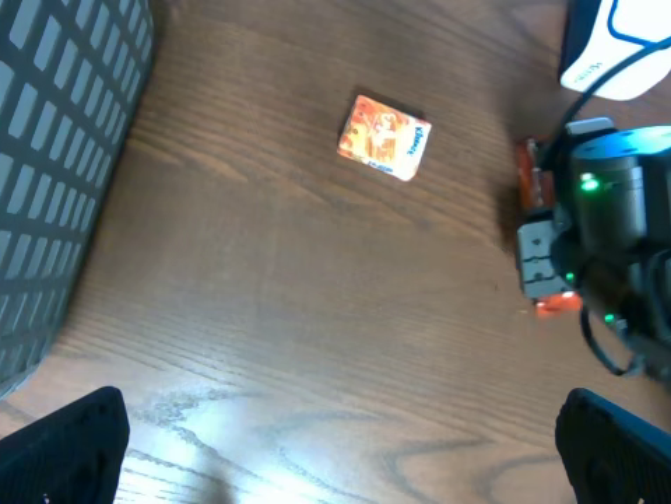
Not the pixel distance, the real one: how far is the spot at <42, 100> from the spot at <169, 297> (centimeters)? Round it. Write numbers in words.
Twenty-one centimetres.

Which one is deeper in the image, the spot at <382, 206> or the spot at <42, 100>?
The spot at <382, 206>.

Let me know the depth of the spot at <396, 165>. (Unit: centimeters) Round it. Write numbers in words.
Forty-two centimetres.

Which one is closer up, the spot at <347, 317> or the spot at <129, 56>?
The spot at <129, 56>.

What is the distance between the spot at <146, 79> and the spot at <396, 165>, measured point to point (centimeters)? Round it. Write numbers in words.
Twenty-five centimetres.

Please tell me the depth of the spot at <169, 297> as seen from the camera. (Unit: centimeters) Round it. Write numbers in words.
Forty-one centimetres.

